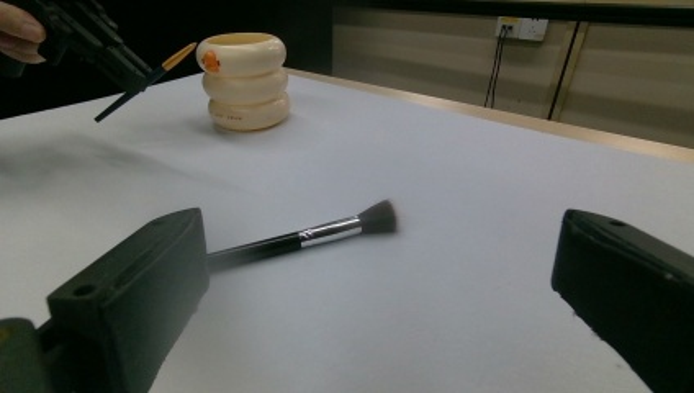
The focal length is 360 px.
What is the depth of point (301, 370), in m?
0.18
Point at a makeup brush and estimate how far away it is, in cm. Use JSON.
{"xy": [374, 221], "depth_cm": 26.3}
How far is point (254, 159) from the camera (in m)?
0.37
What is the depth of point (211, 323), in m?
0.20
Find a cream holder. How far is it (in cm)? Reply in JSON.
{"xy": [241, 58], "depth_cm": 37.9}
